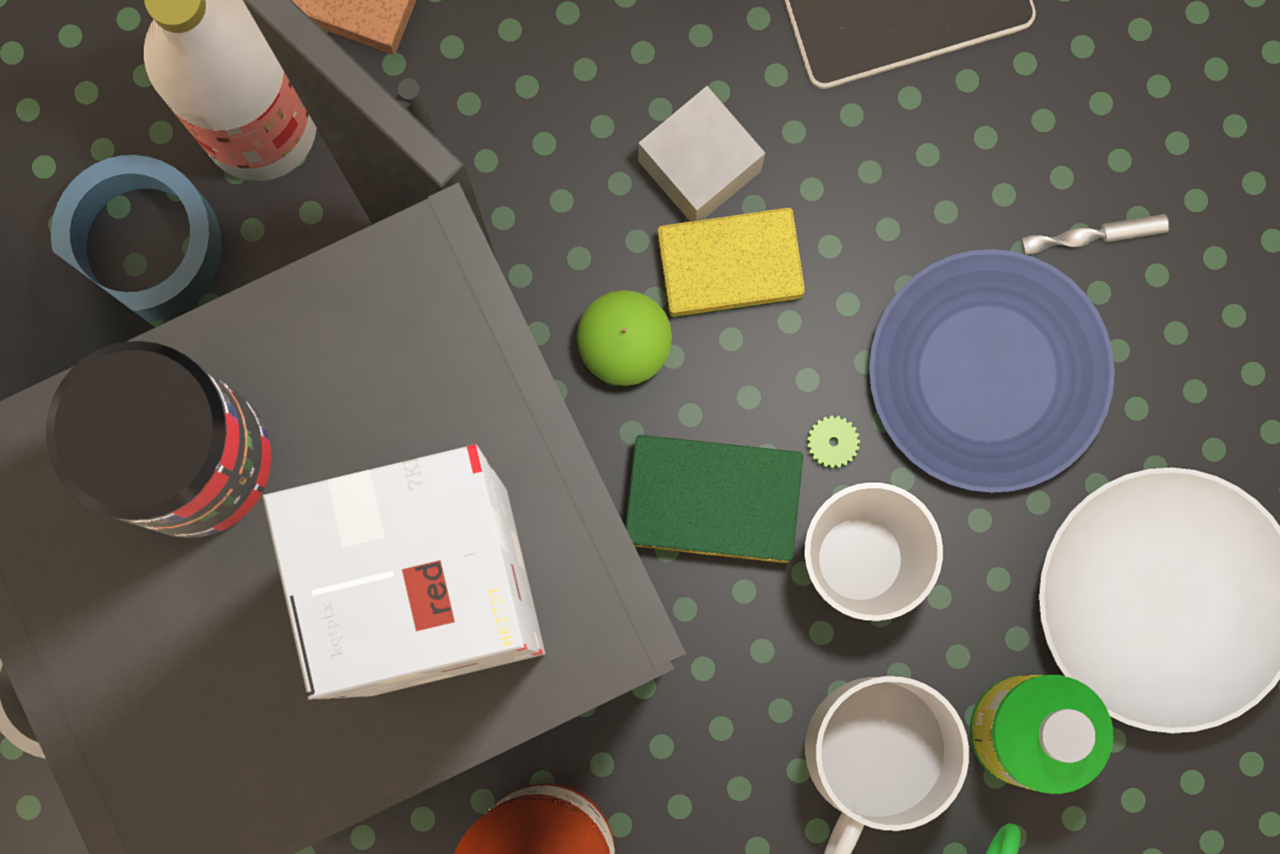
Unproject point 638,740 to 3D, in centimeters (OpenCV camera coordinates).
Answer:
(-0.1, 19.9, 157.7)

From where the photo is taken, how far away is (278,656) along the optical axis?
1.02m

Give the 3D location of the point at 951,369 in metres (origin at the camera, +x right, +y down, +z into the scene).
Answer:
(0.201, -0.037, 1.597)

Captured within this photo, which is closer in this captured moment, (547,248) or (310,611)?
(310,611)

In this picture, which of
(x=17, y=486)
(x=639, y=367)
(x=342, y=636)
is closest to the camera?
(x=342, y=636)

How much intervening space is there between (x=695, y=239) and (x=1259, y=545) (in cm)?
40.5

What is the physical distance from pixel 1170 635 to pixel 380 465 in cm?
72.0

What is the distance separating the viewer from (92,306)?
136.5cm

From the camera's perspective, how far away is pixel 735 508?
61.45 inches

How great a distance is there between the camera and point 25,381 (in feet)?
3.97

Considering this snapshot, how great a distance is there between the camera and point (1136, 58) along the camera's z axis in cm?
162.3

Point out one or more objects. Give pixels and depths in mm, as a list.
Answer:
- sponge (714,498): 1561 mm

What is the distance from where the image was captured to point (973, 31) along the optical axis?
1.62m

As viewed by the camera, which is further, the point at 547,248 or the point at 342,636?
the point at 547,248

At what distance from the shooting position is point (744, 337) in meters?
1.60

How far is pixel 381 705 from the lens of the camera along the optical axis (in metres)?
1.02

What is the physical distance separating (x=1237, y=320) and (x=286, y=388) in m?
0.79

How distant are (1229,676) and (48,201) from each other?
0.82 m
